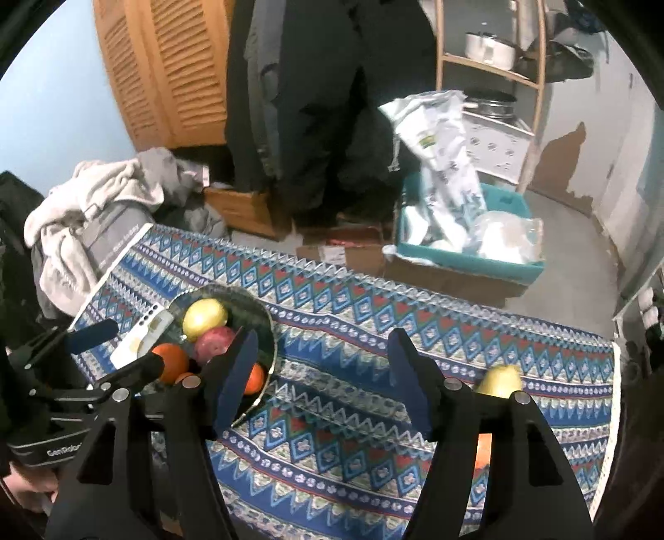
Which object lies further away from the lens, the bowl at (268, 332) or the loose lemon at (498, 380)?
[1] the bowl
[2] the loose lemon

1

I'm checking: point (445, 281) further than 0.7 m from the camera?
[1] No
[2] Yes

1

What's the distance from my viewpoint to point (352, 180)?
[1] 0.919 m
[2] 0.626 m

2

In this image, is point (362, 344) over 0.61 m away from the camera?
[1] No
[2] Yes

1

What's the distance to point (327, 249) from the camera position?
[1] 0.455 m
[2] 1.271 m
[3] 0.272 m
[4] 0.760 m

4

